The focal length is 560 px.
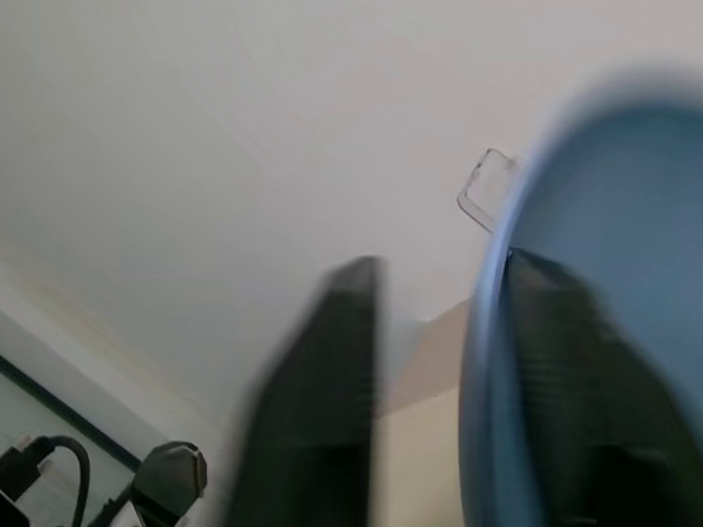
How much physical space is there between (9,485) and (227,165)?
0.664 metres

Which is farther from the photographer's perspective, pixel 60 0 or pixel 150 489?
pixel 60 0

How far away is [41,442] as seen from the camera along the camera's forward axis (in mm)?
288

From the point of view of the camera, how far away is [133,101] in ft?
2.851

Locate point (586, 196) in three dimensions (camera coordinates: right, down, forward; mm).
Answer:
(55, -16, 127)

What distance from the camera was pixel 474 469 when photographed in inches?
3.22

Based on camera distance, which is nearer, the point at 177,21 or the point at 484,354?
the point at 484,354

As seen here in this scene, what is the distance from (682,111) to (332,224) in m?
0.735

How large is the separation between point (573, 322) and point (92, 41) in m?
0.907

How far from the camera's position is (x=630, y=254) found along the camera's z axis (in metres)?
0.134

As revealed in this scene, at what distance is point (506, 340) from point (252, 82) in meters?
0.758

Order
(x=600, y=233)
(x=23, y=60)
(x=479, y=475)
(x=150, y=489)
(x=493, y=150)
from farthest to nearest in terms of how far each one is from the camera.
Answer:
(x=23, y=60) > (x=493, y=150) > (x=150, y=489) > (x=600, y=233) > (x=479, y=475)

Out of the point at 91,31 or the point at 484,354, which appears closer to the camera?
the point at 484,354

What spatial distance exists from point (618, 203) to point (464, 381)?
7.4cm

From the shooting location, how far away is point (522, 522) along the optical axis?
0.077 m

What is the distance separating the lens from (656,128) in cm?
14.0

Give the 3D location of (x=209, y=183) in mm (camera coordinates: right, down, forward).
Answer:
(-229, -130, 913)

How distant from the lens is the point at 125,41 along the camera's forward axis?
0.803 m

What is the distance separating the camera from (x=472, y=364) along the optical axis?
0.284 ft

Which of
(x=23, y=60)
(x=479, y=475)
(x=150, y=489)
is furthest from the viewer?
(x=23, y=60)

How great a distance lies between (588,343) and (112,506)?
0.832ft

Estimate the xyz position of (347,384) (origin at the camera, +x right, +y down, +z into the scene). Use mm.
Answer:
(0, 15, 69)

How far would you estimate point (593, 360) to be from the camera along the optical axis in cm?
7.0
